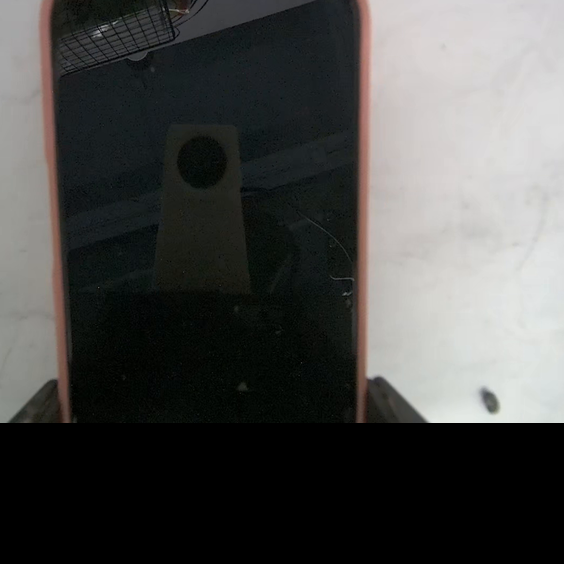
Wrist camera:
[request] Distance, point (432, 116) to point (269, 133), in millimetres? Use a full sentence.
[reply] distance from point (432, 116) to point (269, 133) is roughly 43 millimeters
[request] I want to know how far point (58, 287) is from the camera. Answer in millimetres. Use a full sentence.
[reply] From the viewpoint of this photo, point (58, 287) is 74 millimeters away.
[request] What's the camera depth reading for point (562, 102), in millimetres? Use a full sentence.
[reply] Relative to the camera, point (562, 102) sits at a depth of 104 millimeters.
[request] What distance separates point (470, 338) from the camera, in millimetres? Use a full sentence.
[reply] Point (470, 338) has a depth from the camera of 109 millimeters.
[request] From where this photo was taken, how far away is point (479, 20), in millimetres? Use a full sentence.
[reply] The camera sees point (479, 20) at a depth of 95 millimeters.
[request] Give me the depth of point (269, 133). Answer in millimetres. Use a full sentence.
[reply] Point (269, 133) appears at a camera distance of 81 millimeters.
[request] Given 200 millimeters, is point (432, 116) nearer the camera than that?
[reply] Yes
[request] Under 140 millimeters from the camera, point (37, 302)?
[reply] Yes
